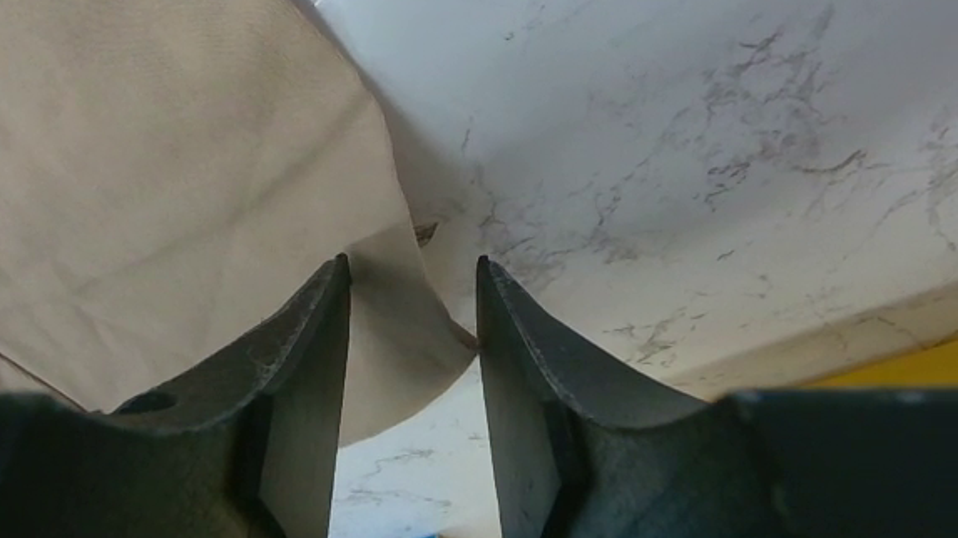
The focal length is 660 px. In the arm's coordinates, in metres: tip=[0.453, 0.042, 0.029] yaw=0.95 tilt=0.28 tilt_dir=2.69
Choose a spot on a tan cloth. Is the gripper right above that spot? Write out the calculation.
Tan cloth: at (131, 152)
Spot straight below the gripper: (413, 251)
Offset right in the image ≈ -0.067 m
Offset up in the image ≈ 0.022 m
Image right, in the arm's axes = (cos(yaw), sin(yaw)) = (cos(0.95), sin(0.95)) = (0.582, 0.813)
Image up, in the arm's axes = (-sin(yaw), cos(yaw)) = (-0.813, 0.582)
Move = offset right × image right + offset up × image up = -0.067 × (0.582, 0.813) + 0.022 × (-0.813, 0.582) = (-0.057, -0.042) m
Goal = tip + move = (0.453, 0.042) + (-0.057, -0.042) = (0.396, 0.000) m
Distance to move = √((-0.057)² + (-0.042)²) = 0.071 m
Lined up (within 0.02 m)? 0.071 ≥ 0.02, so no
